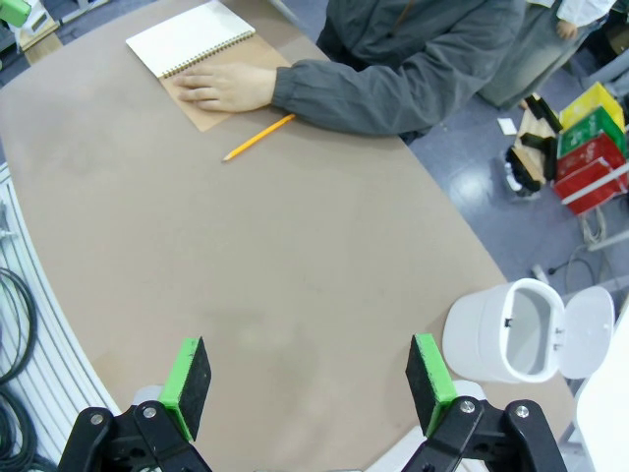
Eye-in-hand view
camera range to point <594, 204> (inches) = 67.3
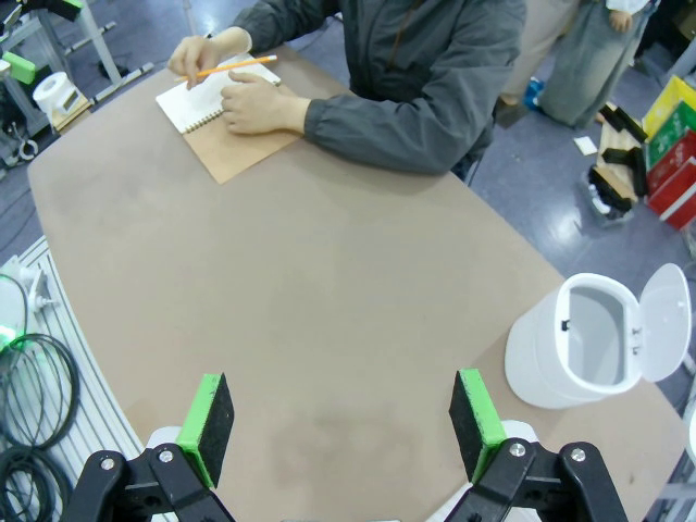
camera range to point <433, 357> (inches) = 19.0
